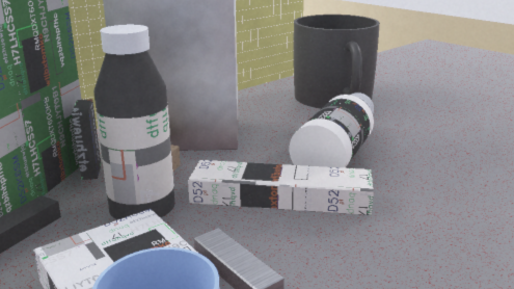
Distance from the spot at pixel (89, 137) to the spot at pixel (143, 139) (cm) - 9.0 centimetres
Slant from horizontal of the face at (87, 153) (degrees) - 90°
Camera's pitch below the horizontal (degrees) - 24°
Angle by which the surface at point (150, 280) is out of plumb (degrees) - 4°
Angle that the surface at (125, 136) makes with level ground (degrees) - 90°
